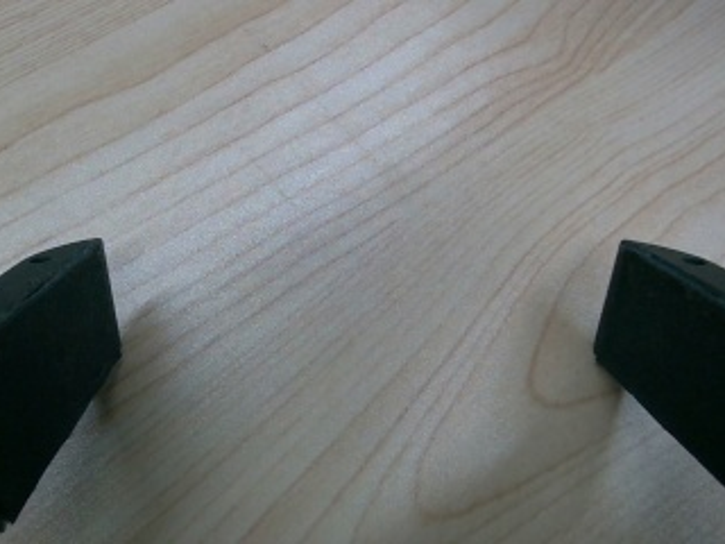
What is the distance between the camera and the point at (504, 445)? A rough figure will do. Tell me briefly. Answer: The estimated depth of the point at (504, 445) from the camera is 9 cm.
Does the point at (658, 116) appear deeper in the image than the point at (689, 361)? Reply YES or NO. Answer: YES
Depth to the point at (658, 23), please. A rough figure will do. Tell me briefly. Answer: The point at (658, 23) has a depth from the camera of 14 cm.
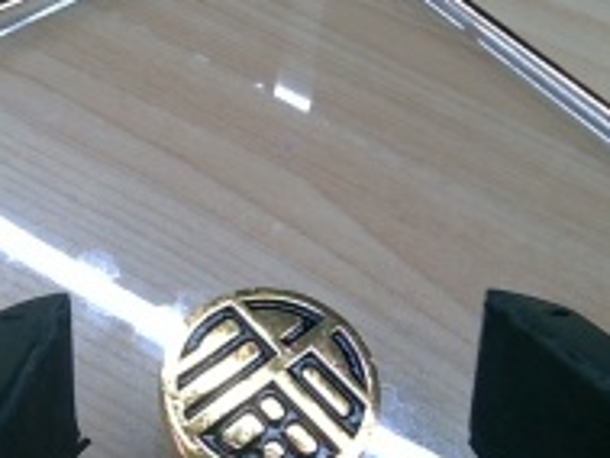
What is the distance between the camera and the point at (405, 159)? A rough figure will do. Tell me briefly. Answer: The estimated depth of the point at (405, 159) from the camera is 18 cm.
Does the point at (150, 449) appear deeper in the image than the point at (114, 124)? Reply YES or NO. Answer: NO
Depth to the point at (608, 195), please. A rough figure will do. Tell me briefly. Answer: The point at (608, 195) has a depth from the camera of 18 cm.
